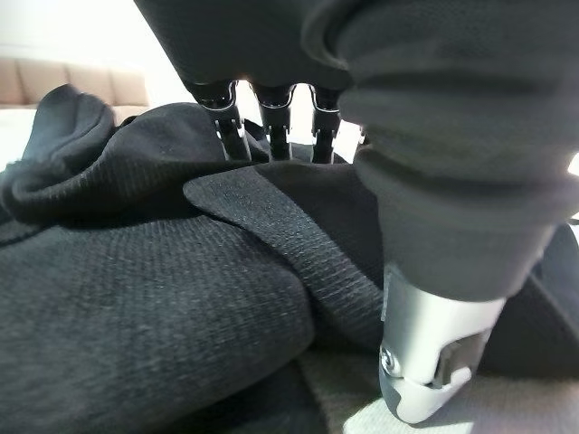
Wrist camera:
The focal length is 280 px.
> How far is the surface at <193, 40> from me, looking through this camera? A rough figure will do.
roughly 59 mm
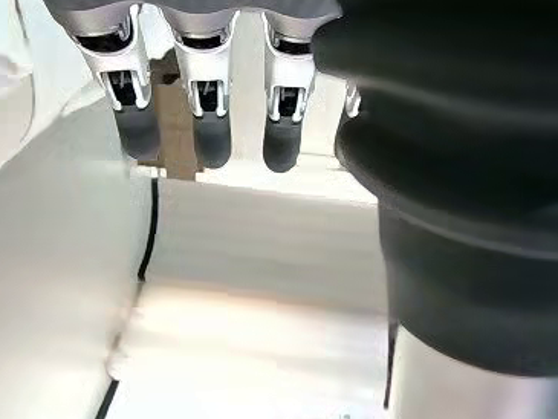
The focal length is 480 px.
> How far is the surface at <512, 375> from me, looking through this camera? A rough figure will do.
roughly 119 mm
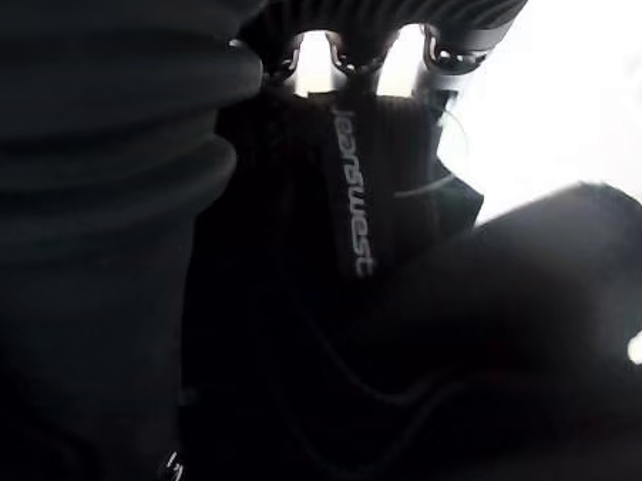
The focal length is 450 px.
> How far is the surface at <504, 12> from me, looking through this camera? A rough figure will do.
roughly 128 mm
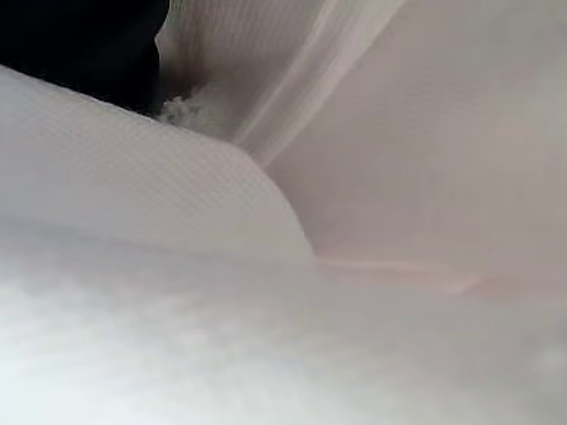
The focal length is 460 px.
> How far is the surface at <266, 373> from me, looking through this camera? A rough figure will do.
roughly 44 mm
